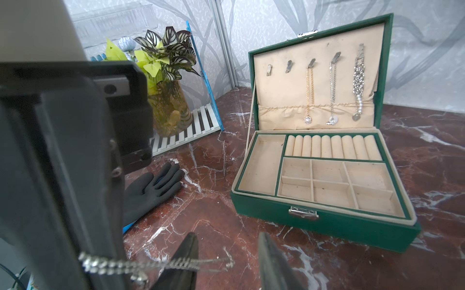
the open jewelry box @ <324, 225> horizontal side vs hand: right
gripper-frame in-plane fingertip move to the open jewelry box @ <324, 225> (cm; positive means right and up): [14, -11]
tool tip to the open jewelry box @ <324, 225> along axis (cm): 10
